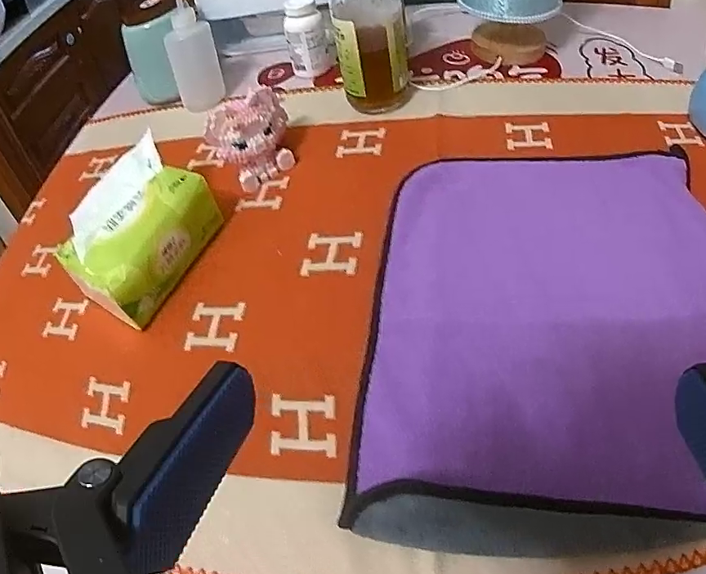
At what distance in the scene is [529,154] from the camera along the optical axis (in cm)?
45.6

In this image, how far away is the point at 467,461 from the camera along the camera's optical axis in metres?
0.299

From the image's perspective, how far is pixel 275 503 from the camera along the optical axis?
0.309m

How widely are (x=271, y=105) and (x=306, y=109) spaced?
102 millimetres

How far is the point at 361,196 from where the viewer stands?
461 mm

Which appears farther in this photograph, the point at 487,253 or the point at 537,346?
the point at 487,253

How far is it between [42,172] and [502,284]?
4.945ft

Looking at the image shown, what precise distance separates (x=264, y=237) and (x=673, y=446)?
0.370 meters

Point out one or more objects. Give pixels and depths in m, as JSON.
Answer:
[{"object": "purple towel", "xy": [557, 325], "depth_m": 0.339}, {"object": "green tissue pack", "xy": [140, 242], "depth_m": 0.387}, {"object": "pink toy", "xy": [255, 140], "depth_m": 0.463}, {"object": "bottle", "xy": [369, 38], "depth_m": 0.458}, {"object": "orange patterned tablecloth", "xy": [300, 260], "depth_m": 0.427}]

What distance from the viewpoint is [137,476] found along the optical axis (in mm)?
79

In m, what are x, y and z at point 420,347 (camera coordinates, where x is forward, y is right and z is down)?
(0.353, 0.047, 0.043)

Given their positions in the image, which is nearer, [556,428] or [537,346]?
[556,428]

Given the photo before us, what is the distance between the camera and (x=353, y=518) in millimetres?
269

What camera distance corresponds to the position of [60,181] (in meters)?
0.583

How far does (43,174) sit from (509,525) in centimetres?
159.8

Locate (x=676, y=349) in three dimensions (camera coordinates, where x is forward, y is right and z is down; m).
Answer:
(0.305, 0.227, 0.052)

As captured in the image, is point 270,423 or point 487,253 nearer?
point 270,423

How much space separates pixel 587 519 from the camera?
0.246m
